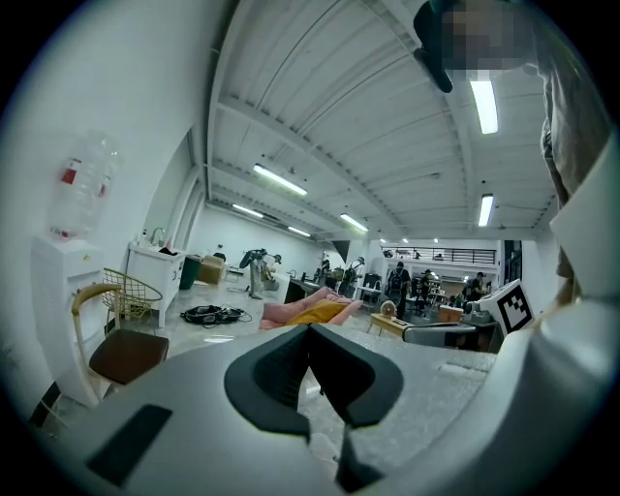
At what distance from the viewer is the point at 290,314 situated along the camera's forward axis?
4.410 ft

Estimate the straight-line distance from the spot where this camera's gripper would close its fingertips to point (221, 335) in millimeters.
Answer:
1922

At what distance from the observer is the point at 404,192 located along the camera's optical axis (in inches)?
105.46

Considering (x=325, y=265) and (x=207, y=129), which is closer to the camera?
(x=207, y=129)

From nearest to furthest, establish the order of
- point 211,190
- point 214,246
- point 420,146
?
point 420,146 < point 211,190 < point 214,246

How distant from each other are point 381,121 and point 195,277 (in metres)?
4.013

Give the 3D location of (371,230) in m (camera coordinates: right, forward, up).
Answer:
(2.194, 4.940, 0.730)

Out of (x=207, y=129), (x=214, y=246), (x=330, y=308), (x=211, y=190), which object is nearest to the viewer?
(x=330, y=308)

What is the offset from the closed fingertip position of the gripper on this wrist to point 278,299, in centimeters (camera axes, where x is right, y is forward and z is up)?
(-79.3, 354.0, -121.0)

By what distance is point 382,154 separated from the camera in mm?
1953

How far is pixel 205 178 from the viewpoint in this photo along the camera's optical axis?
3541 millimetres

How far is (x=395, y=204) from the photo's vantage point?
326.4 cm

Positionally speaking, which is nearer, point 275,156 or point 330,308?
point 330,308

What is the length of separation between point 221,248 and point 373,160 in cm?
548.3

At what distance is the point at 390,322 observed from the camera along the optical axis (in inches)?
83.09

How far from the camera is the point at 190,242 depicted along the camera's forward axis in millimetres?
4215

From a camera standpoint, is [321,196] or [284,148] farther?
[321,196]

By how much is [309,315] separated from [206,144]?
363.0cm

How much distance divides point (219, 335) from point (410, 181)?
383.6cm

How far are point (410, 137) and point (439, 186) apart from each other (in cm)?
129.5

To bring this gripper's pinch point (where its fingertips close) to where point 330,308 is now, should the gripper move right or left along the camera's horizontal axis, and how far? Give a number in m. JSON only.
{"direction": "right", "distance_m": 0.163}

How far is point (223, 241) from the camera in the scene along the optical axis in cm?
512.7

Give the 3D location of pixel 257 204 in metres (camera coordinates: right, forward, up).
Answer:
(-1.923, 5.179, 1.705)

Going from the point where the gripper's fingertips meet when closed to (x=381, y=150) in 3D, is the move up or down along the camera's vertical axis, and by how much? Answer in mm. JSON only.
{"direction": "up", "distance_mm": 1594}

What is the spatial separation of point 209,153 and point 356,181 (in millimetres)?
3081

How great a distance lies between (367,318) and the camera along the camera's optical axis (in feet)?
12.108

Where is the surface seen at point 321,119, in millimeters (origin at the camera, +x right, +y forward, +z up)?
(163, 1617, 1787)
